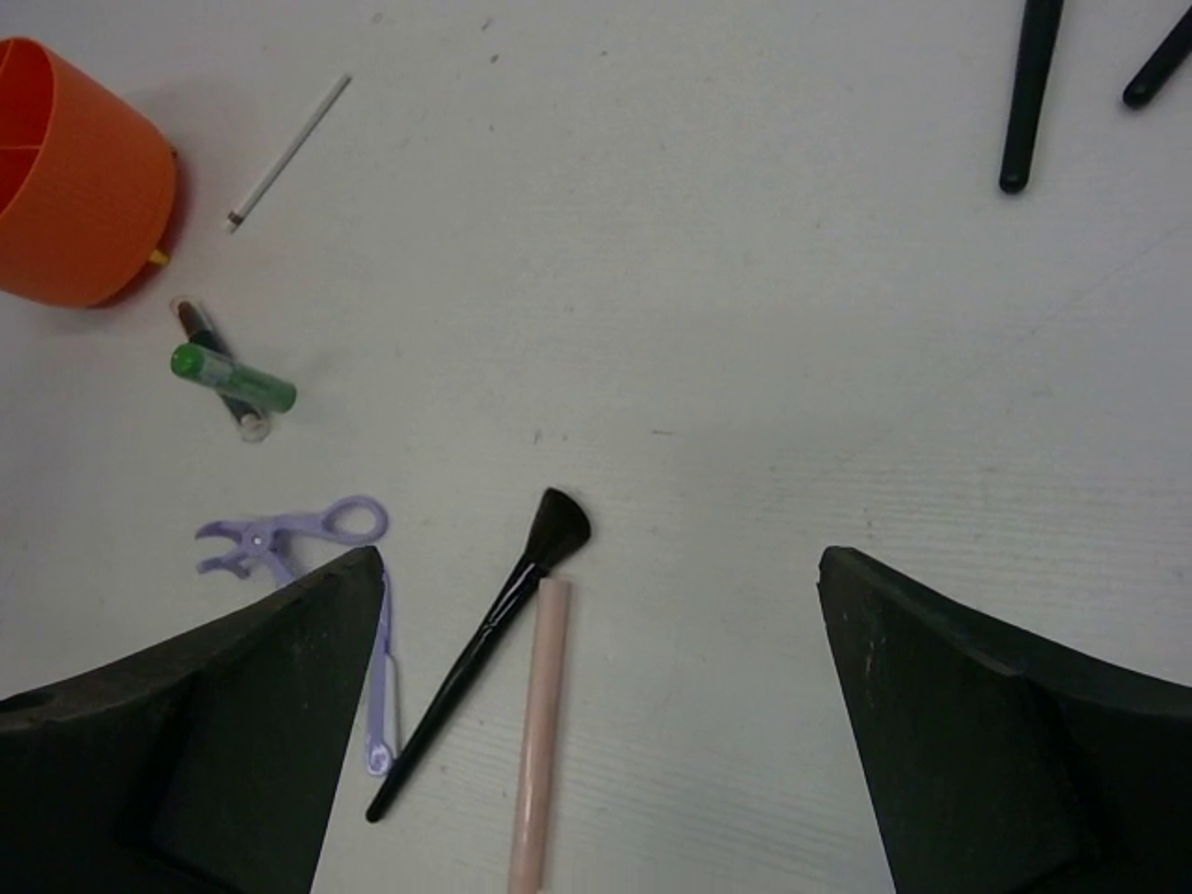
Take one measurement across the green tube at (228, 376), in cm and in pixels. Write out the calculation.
True size: about 6.7 cm
Edges: (174, 356), (294, 401)
Size in pixels = sqrt((294 - 174)^2 + (401 - 356)^2) = 128 px
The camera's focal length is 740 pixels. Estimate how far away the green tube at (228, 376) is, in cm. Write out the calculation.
Depth = focal length * true size / size in pixels = 740 * 6.7 / 128 = 38.7 cm
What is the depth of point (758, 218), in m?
0.335
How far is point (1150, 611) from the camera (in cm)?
24.6
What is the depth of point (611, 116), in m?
0.380
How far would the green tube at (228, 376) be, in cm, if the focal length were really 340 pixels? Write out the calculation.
Depth = focal length * true size / size in pixels = 340 * 6.7 / 128 = 17.8 cm
